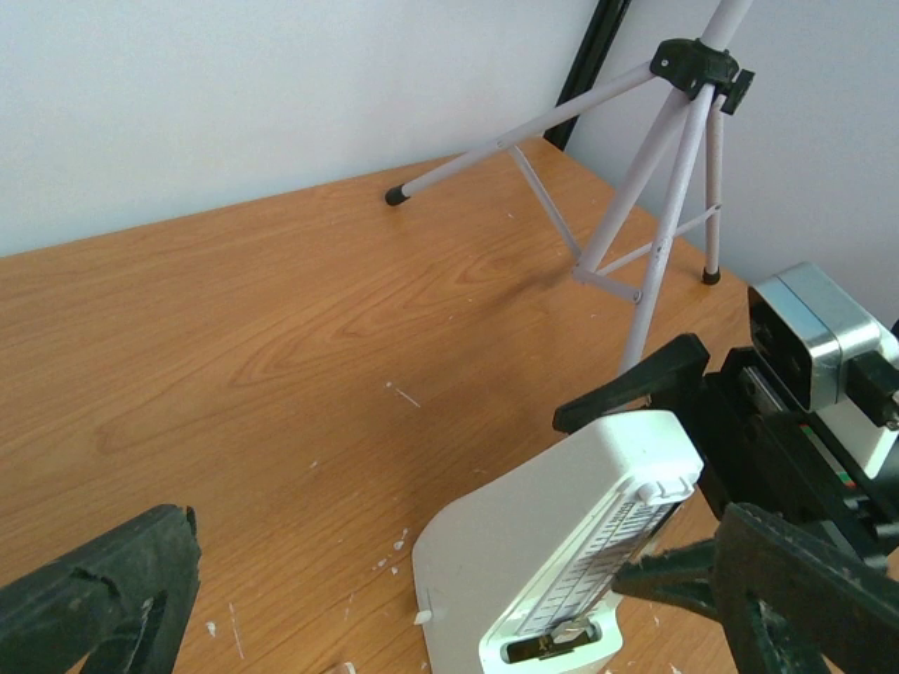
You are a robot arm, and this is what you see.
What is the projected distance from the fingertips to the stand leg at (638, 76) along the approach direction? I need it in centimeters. 38.6
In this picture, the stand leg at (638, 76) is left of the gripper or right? right
